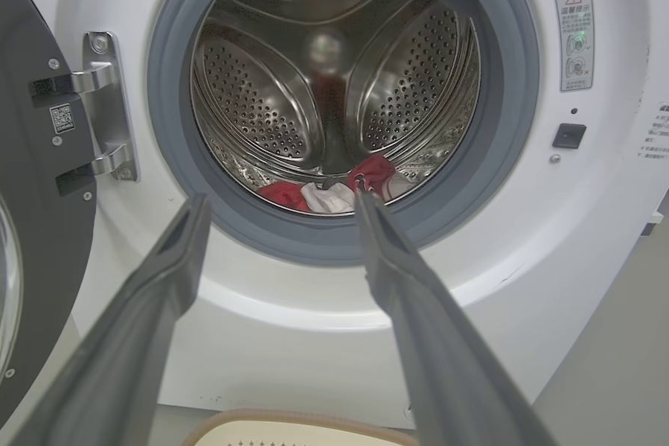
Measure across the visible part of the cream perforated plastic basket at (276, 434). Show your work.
Actual size ≈ 23.9 cm
Edges: (190, 434), (405, 434)
Size in the image = 405 - 190 = 215 px
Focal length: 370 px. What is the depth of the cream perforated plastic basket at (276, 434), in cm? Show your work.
Depth = focal length · actual size / size in the image = 370 · 23.9 / 215 = 41.1 cm
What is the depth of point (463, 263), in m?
0.395
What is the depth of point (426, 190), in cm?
41.1
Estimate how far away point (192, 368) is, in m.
0.491
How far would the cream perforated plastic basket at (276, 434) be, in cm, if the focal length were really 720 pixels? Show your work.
Depth = focal length · actual size / size in the image = 720 · 23.9 / 215 = 80.0 cm
